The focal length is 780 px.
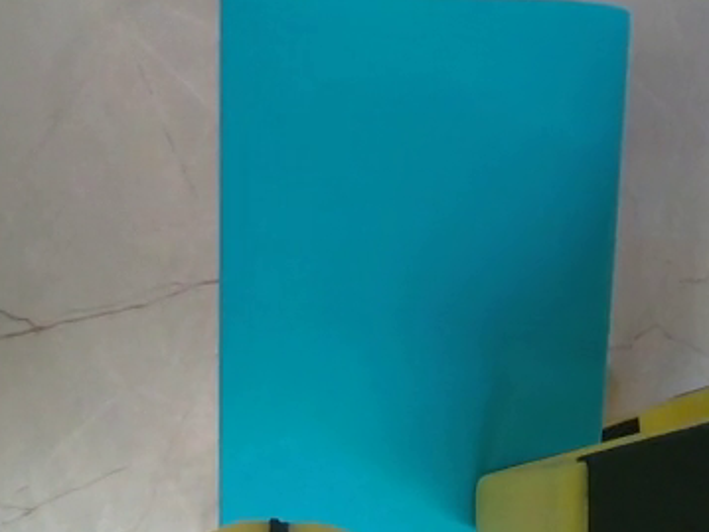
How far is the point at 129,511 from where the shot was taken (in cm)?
12.9

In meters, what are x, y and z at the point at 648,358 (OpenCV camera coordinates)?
(0.080, 0.026, 0.222)

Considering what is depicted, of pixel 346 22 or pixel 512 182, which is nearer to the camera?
pixel 346 22

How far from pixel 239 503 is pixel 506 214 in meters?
0.08

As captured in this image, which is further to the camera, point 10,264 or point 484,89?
point 484,89

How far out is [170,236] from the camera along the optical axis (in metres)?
0.13

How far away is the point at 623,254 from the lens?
209 millimetres

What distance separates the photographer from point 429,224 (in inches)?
6.28

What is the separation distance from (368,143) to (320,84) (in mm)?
15

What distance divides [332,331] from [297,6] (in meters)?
0.06

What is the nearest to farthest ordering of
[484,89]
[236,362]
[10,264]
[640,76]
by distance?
[10,264]
[236,362]
[484,89]
[640,76]

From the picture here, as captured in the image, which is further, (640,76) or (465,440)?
(640,76)

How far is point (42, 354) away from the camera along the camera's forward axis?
11.7 cm

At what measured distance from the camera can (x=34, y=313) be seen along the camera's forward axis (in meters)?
0.12

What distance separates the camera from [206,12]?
129 mm

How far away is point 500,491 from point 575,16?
0.10 meters

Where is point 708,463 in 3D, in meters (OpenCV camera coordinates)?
(0.051, 0.029, 0.118)

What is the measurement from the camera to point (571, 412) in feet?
0.58

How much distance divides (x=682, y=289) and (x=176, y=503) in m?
0.16

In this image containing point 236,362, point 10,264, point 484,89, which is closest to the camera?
point 10,264

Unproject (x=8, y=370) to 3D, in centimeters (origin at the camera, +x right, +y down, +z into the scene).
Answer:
(-5.3, 1.6, 11.4)

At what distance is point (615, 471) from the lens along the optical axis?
12.5 centimetres
